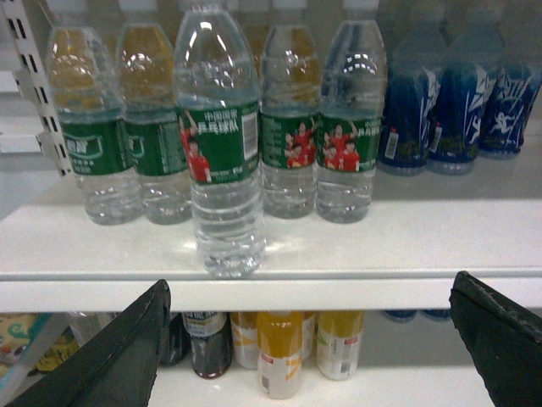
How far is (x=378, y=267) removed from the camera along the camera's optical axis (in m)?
0.31

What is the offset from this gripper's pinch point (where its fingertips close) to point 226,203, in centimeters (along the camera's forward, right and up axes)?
(15.9, -4.8, 2.9)

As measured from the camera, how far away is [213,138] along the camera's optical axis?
0.23m

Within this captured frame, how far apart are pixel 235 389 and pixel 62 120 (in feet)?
1.43

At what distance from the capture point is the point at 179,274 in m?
0.31

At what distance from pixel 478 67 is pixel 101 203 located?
48.2 centimetres

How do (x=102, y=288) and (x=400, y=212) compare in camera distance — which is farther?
(x=400, y=212)

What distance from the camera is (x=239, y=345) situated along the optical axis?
1.687 feet

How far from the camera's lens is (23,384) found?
511 millimetres

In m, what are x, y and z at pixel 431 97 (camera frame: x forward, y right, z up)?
(0.447, 0.206, 0.151)

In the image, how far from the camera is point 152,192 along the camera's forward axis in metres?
0.36

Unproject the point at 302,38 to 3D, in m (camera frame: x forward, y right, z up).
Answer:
(0.312, 0.024, 0.160)

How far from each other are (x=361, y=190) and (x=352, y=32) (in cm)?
15.2

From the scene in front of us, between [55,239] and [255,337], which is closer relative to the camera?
[55,239]

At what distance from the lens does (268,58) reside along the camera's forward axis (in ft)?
1.04

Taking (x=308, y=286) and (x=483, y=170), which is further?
(x=483, y=170)

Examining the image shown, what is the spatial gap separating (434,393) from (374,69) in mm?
478

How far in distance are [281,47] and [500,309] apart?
292mm

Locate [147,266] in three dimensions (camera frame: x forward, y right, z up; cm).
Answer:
(31.7, -12.1, -5.2)

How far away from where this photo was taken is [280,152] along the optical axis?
0.35 meters

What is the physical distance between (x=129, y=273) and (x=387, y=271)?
0.24m

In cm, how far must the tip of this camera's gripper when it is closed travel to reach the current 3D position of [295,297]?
21.6

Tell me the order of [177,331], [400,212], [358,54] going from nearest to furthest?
[358,54], [400,212], [177,331]

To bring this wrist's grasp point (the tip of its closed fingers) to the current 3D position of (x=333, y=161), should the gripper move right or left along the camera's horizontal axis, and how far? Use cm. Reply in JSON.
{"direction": "right", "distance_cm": 4.8}

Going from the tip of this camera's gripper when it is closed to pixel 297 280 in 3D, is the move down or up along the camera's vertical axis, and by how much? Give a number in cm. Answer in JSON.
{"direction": "down", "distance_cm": 4.1}

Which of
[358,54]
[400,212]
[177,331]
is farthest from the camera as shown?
[177,331]

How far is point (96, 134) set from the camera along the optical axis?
329 millimetres
